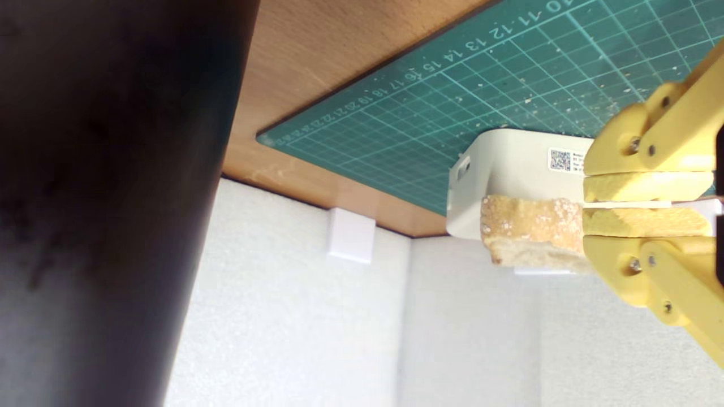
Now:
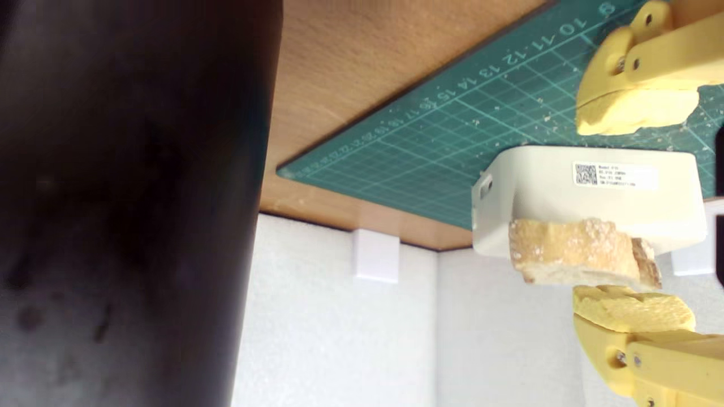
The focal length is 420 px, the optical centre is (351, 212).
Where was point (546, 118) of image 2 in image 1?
[527, 101]
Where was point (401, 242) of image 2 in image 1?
[377, 225]
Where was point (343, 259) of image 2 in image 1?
[317, 236]
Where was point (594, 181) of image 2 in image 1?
[567, 167]
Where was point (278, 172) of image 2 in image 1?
[258, 138]
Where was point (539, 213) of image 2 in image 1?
[511, 192]
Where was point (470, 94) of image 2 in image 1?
[456, 68]
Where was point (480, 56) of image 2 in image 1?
[468, 27]
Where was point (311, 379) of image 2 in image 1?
[277, 351]
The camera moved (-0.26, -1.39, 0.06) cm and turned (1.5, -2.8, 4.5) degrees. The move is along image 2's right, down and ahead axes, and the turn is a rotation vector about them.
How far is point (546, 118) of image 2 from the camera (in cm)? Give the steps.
In image 1: (527, 101)
Lens distortion: small
Corrected for the turn = (527, 101) rotated by (-1.5, 2.8, -4.5) degrees = (541, 96)
Shift in y = 96 - 118 = -22 px
Pixels from centre = 96 - 212 = -116 px
Depth = (focal length * move down - pixels from centre * move ahead) / shift = (420 * (-1.39) - (-116) * 0.06) / (-22) = (-583.8 - (-6.96)) / (-22) = -576.84 / (-22) = 26.2 cm
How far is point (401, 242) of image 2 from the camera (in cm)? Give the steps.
In image 1: (377, 225)
Lens distortion: small
Corrected for the turn = (377, 225) rotated by (-1.5, 2.8, -4.5) degrees = (399, 233)
Shift in y = 233 - 242 = -9 px, too small to triangulate
Depth by eye: about 63.1 cm
